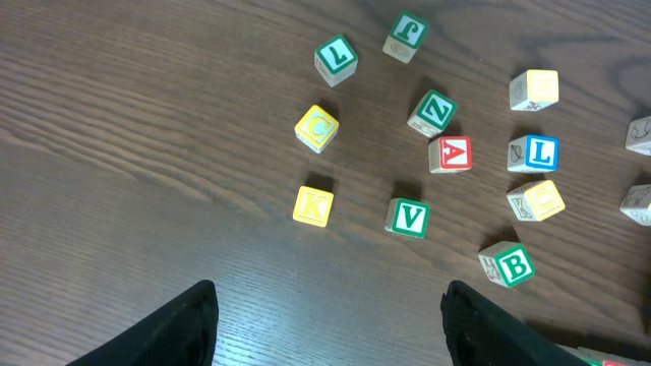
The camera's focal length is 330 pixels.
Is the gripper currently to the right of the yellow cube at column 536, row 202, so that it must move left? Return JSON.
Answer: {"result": false}
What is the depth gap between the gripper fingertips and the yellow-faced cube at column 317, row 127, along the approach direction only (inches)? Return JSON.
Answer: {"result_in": 8.5}
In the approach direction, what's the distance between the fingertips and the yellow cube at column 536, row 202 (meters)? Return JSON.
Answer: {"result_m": 0.189}
